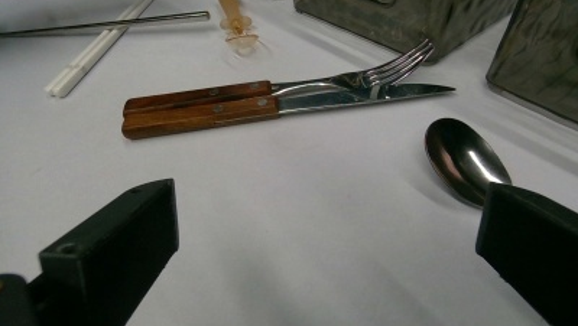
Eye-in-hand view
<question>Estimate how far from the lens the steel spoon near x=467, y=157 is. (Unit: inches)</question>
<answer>5.5 inches</answer>
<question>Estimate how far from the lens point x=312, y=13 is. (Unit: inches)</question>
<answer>10.8 inches</answer>
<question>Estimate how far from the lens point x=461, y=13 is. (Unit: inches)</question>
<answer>7.8 inches</answer>
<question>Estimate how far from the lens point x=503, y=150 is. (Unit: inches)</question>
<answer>6.2 inches</answer>
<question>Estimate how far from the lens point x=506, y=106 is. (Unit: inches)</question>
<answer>7.0 inches</answer>
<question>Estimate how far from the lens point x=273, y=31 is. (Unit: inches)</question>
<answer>10.6 inches</answer>
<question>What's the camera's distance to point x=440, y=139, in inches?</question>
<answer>5.7 inches</answer>
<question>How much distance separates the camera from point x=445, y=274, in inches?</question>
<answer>4.8 inches</answer>
